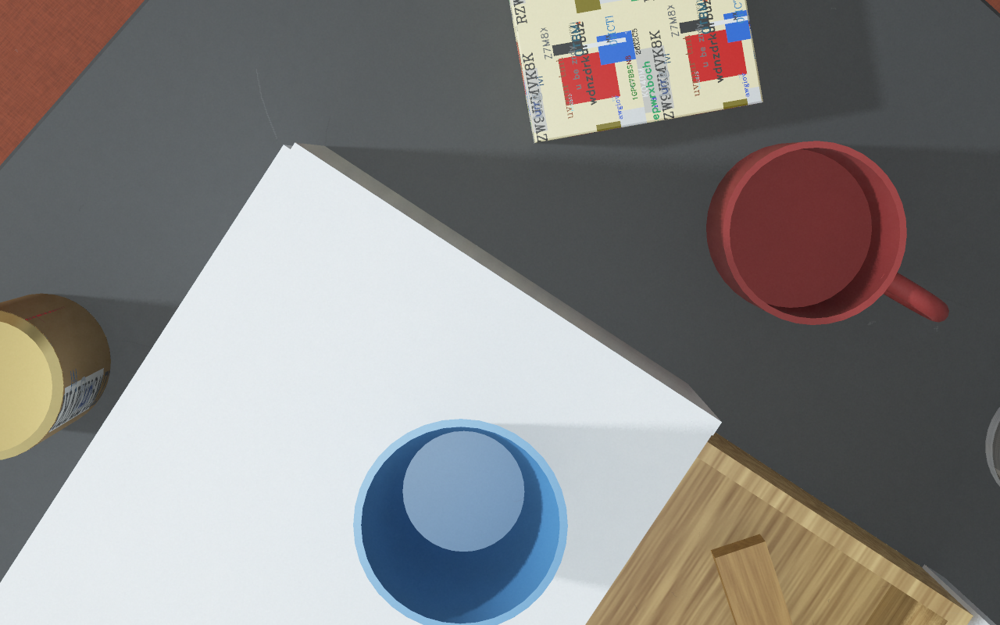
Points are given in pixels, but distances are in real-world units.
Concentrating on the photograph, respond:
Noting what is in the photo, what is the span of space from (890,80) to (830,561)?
0.774ft

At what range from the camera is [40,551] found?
34.87 inches

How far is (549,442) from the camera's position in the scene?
883 millimetres

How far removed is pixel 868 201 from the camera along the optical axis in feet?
3.363

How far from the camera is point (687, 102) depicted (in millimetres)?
988

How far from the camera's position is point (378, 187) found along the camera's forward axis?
3.172 ft

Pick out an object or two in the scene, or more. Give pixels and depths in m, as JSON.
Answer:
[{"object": "mug", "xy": [812, 234], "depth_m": 1.028}]

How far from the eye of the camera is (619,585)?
1.034 metres

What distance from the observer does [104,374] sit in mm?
1015

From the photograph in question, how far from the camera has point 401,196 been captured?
1.030m

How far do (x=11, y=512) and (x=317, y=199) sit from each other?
0.899ft

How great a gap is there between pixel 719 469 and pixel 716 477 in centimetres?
11.2

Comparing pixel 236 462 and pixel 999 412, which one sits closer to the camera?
pixel 236 462

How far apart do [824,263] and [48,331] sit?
1.219 feet

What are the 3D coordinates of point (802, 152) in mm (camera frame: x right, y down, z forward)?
(147, -77, 1025)

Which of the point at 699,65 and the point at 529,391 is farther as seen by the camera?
the point at 699,65

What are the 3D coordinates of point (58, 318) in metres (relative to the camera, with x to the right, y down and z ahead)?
(-0.201, 0.003, 0.965)
